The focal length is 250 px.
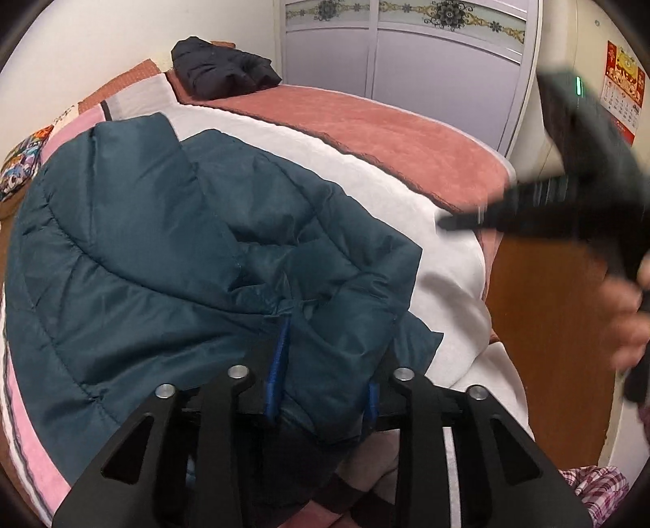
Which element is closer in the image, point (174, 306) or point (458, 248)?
point (174, 306)

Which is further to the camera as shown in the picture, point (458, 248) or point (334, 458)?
point (458, 248)

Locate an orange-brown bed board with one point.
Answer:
(540, 325)

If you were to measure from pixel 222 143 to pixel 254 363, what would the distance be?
0.192 metres

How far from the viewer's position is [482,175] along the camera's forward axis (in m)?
0.357

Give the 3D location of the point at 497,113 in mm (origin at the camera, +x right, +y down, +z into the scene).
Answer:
(776, -686, 763)

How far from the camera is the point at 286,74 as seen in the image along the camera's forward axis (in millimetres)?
1399

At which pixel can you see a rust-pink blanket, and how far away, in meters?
(386,134), 0.430 meters

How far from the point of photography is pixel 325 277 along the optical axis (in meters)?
0.139

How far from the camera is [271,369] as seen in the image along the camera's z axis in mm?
78

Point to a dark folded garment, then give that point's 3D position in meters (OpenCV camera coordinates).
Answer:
(224, 69), at (-0.345, -0.702, 0.644)

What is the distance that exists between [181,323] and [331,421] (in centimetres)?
9.0

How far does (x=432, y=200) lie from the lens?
295mm

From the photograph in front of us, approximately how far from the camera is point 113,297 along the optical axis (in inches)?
4.53

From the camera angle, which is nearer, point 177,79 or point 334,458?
point 334,458

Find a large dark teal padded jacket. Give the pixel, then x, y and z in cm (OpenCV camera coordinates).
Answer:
(163,252), at (-9.5, -1.0, 13.1)

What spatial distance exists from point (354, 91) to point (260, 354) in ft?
4.994

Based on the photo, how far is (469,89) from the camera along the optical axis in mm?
779

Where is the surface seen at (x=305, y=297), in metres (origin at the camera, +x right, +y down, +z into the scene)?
(-0.009, 0.016, 0.138)

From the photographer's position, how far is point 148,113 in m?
0.712

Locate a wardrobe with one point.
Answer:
(406, 49)

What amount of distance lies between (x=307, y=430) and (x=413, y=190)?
0.308 metres
